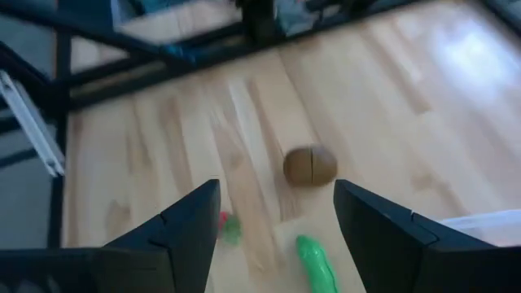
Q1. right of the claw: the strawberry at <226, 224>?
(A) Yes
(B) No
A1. (B) No

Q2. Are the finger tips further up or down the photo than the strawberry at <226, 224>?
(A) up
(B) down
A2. (A) up

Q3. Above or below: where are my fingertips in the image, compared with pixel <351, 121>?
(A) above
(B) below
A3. (B) below

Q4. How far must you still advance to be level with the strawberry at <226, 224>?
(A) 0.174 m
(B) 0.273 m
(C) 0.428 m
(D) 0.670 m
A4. (A) 0.174 m

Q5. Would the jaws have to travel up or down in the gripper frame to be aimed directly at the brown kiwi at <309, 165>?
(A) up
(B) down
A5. (B) down

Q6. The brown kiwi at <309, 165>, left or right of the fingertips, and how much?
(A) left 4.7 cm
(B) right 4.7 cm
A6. (B) right 4.7 cm

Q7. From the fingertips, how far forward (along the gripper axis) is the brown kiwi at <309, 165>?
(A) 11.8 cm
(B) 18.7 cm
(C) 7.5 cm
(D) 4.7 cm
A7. (B) 18.7 cm

